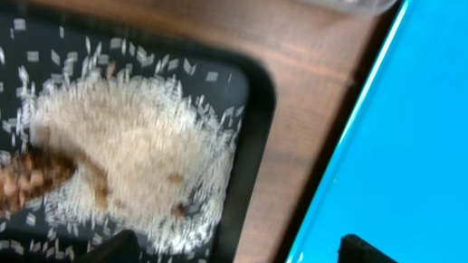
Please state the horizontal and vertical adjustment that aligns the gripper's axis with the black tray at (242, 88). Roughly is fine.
right by 0cm / up by 2cm
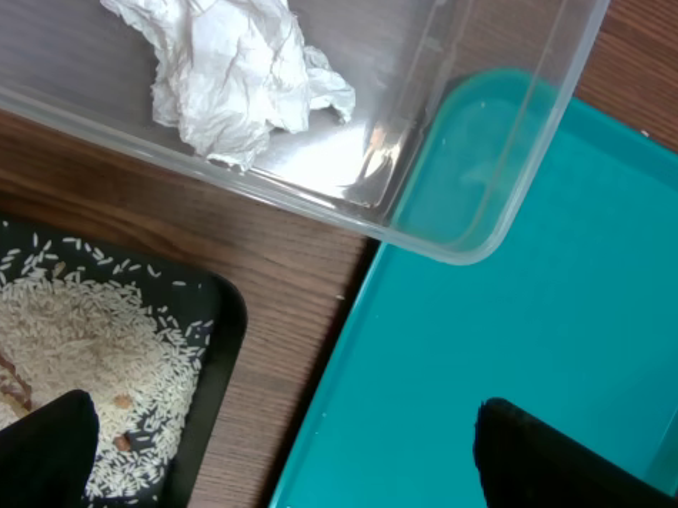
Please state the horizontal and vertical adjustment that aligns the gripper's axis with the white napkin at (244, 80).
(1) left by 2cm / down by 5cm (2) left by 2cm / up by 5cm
2
